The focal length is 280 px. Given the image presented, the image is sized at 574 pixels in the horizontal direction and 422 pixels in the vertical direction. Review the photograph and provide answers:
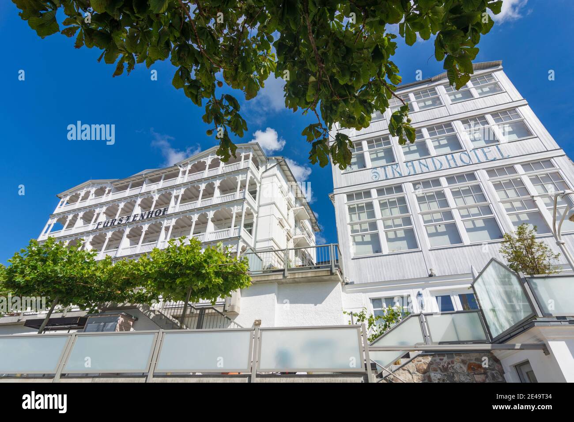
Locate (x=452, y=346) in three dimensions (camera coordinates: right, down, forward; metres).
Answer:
(2.95, 2.42, 5.00)

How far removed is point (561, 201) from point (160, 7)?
45.7 feet

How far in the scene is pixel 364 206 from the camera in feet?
42.1

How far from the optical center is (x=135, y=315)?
12.1m

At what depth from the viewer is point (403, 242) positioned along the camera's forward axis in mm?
11312

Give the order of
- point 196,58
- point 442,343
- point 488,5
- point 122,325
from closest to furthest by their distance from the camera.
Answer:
point 488,5, point 196,58, point 442,343, point 122,325

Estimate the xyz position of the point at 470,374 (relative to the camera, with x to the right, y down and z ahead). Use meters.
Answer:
(4.52, 4.05, 6.94)

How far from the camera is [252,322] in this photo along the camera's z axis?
416 inches

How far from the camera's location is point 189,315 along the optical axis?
11734mm

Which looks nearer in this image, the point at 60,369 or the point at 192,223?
the point at 60,369

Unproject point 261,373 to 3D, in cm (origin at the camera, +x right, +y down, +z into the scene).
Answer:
(-45, 281, 485)

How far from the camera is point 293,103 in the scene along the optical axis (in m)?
3.48

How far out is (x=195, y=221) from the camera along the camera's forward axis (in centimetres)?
2450

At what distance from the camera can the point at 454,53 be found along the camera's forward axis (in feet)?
7.79

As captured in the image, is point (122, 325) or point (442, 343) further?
point (122, 325)

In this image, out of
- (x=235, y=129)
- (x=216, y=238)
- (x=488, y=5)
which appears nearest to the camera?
(x=488, y=5)

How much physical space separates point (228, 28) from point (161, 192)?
25.7 meters

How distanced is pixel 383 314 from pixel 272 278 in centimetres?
425

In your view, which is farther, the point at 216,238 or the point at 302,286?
the point at 216,238

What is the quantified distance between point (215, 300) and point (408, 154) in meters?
11.0

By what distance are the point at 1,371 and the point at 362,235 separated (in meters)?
11.2

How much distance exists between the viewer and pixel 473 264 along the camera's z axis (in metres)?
9.88

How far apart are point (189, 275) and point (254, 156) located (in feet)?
60.8
